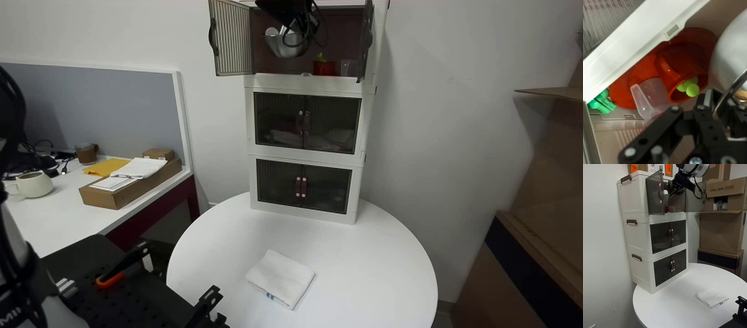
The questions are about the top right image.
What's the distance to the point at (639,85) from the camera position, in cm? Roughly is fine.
36 cm from the camera.
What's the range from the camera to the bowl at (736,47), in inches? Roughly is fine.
The camera is 5 in from the bowl at (736,47).
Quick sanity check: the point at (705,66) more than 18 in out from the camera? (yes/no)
no
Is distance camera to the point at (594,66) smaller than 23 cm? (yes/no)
no
